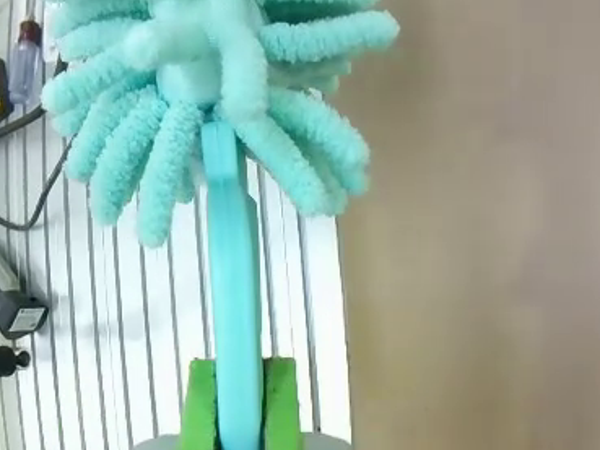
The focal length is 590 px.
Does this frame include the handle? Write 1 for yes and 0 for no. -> 1
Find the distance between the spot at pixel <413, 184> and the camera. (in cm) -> 26.3 cm
